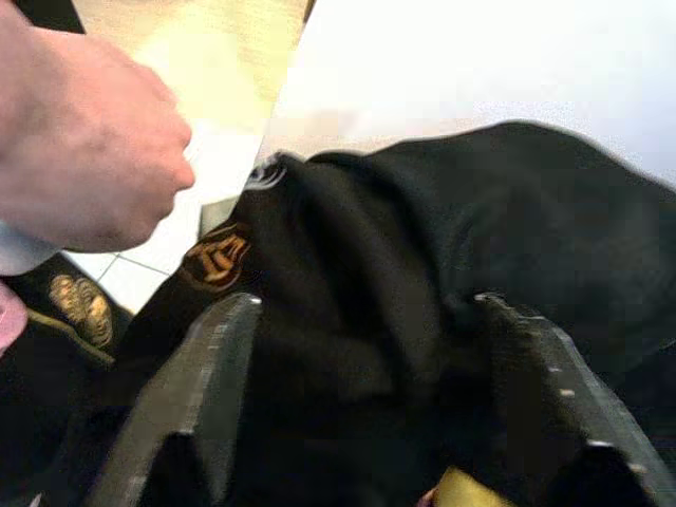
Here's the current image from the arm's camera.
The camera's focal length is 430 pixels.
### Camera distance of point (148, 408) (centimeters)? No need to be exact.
It's about 7 centimeters away.

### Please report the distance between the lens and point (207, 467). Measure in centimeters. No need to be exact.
I'd estimate 7 centimeters.

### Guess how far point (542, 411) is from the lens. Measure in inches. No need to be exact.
It's about 3 inches away.

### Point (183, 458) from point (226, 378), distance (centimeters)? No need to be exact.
~2 centimeters

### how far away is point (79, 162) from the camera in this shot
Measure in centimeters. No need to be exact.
I'd say 17 centimeters.

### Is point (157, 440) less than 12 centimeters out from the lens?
yes

